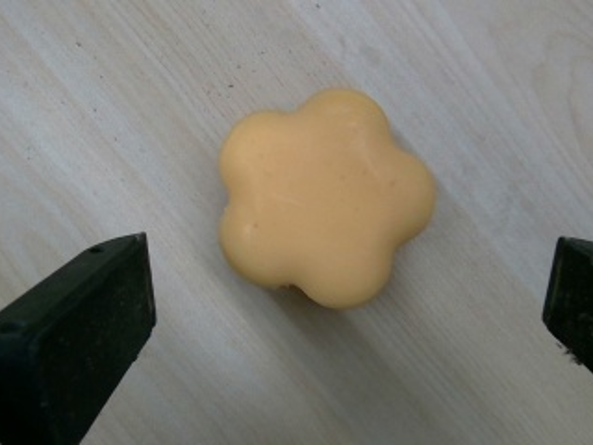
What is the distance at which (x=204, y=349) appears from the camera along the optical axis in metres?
0.144

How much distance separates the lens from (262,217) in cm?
11.0

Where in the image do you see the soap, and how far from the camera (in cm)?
[323, 197], 11.0 cm

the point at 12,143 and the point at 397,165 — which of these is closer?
the point at 397,165

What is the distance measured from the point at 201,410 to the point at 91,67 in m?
0.129

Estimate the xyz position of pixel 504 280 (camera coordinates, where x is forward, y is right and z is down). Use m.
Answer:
(0.143, 0.076, 0.021)

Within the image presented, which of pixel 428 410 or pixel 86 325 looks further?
pixel 428 410

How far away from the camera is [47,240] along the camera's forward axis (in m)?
0.146

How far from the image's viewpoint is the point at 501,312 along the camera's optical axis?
142 mm

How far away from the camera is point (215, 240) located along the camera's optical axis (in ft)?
0.474

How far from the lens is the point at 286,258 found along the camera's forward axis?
11.1 centimetres

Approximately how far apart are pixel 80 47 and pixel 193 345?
11.4 centimetres

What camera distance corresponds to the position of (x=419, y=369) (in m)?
0.143

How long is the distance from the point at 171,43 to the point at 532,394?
18.2 centimetres

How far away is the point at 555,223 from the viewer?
14.3cm

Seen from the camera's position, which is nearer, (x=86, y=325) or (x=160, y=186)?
(x=86, y=325)

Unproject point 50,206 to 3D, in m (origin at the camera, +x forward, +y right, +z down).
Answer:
(0.146, -0.087, -0.006)
